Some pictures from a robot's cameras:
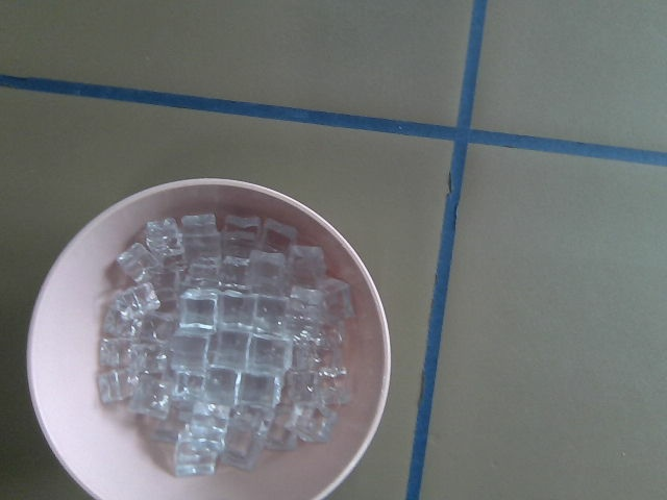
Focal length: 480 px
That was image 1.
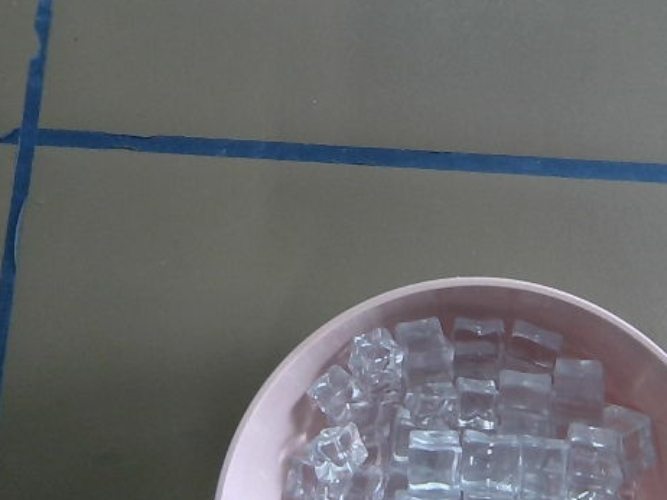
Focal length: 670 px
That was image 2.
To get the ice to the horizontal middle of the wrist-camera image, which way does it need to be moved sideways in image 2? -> Left.
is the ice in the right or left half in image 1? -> Left.
